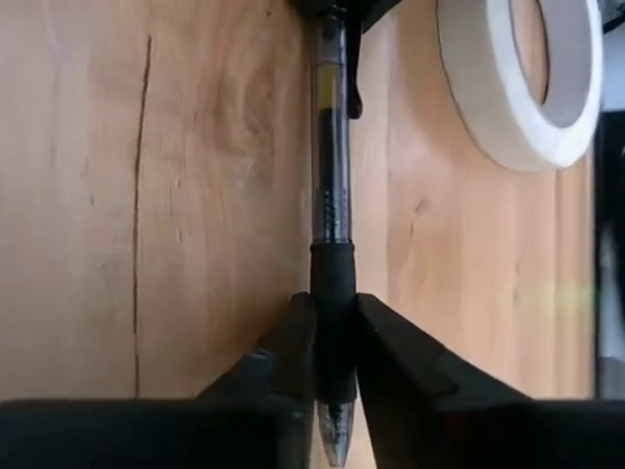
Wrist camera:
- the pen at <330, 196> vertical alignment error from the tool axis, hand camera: Up by 30 millimeters
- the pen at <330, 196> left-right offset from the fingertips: Left by 3 millimeters
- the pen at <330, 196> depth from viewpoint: 102 millimeters
